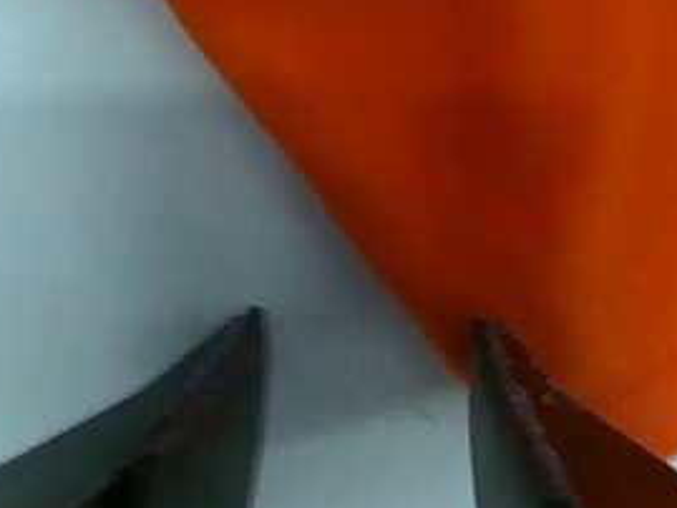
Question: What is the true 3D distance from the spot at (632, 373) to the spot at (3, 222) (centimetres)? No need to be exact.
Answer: about 11 centimeters

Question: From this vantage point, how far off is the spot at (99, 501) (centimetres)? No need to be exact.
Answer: about 8 centimeters

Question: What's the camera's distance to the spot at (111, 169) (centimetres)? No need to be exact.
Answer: about 14 centimeters

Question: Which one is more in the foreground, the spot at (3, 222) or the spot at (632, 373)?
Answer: the spot at (3, 222)

